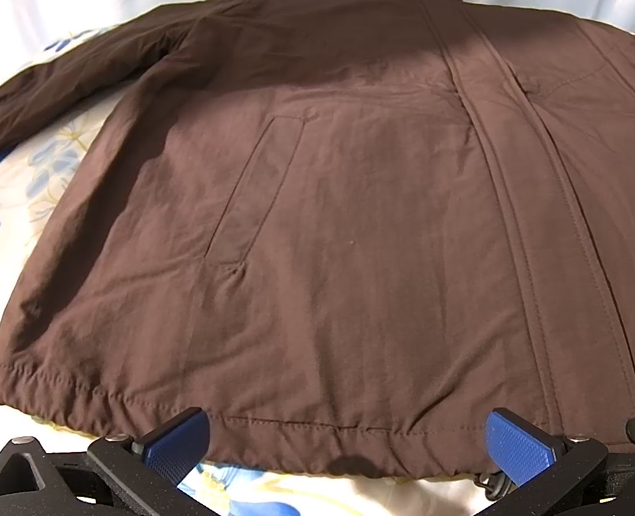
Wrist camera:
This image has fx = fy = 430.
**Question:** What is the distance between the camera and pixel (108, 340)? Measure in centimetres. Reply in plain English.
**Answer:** The range from the camera to pixel (108, 340) is 21.7 centimetres.

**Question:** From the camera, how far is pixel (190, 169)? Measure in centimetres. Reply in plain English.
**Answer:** The camera sees pixel (190, 169) at a depth of 28.7 centimetres.

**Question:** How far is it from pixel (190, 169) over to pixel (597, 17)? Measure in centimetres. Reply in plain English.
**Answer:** The distance from pixel (190, 169) to pixel (597, 17) is 71.1 centimetres.

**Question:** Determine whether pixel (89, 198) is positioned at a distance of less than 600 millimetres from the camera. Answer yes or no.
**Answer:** Yes

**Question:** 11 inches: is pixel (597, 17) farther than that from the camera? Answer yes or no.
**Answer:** Yes

